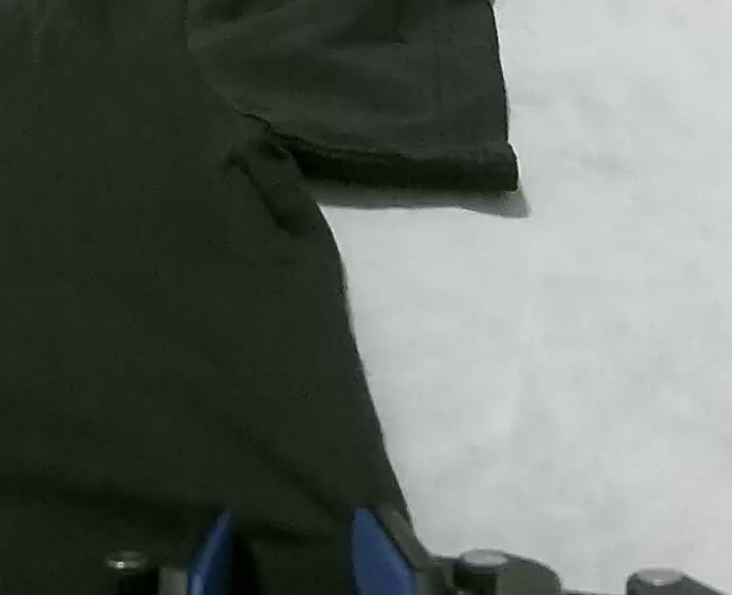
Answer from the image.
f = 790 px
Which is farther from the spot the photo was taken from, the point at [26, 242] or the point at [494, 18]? The point at [494, 18], by depth.
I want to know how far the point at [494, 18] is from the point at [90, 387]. Straight line: 23.1 cm.
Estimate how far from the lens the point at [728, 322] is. It's roughly 20.0 cm from the lens.
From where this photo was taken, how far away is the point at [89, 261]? It's roughly 21.4 cm from the lens.
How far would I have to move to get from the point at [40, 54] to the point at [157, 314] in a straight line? Close to 16.8 cm.
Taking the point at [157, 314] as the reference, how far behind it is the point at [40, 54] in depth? Something like 10.1 cm.
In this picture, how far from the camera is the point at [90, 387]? That's 18.3 cm.
